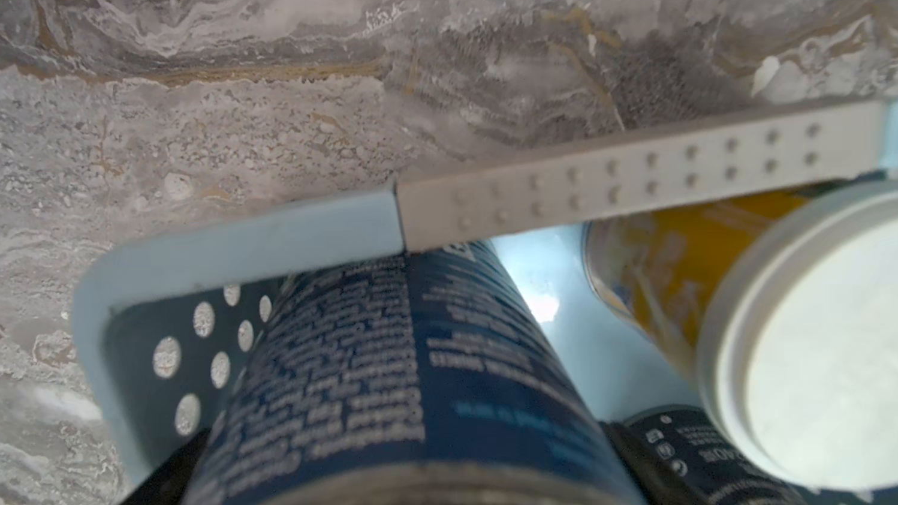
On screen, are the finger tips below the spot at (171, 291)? yes
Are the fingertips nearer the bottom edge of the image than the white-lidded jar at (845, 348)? yes
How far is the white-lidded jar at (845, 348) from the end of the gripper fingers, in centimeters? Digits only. 9.0
